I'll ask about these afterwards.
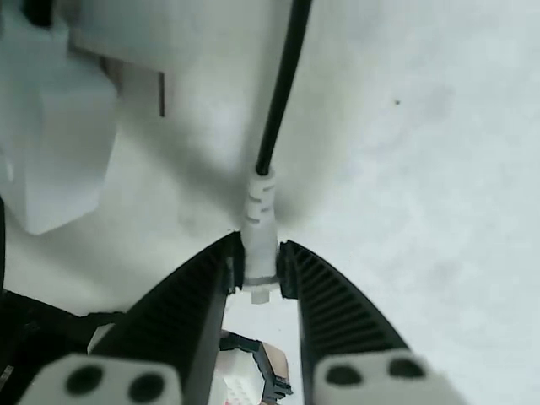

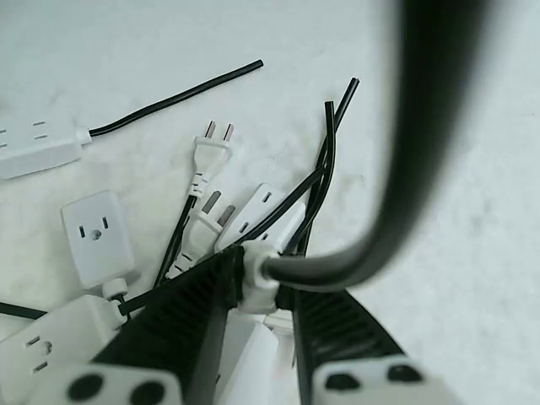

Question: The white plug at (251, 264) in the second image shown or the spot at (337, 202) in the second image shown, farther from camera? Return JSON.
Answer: {"estimate": "spot at (337, 202) in the second image shown"}

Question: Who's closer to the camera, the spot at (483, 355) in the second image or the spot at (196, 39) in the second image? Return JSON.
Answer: {"estimate": "spot at (483, 355) in the second image"}

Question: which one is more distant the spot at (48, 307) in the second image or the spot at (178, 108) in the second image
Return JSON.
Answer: {"estimate": "spot at (178, 108) in the second image"}

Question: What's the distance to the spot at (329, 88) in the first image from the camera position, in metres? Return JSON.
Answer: {"estimate_m": 0.089}

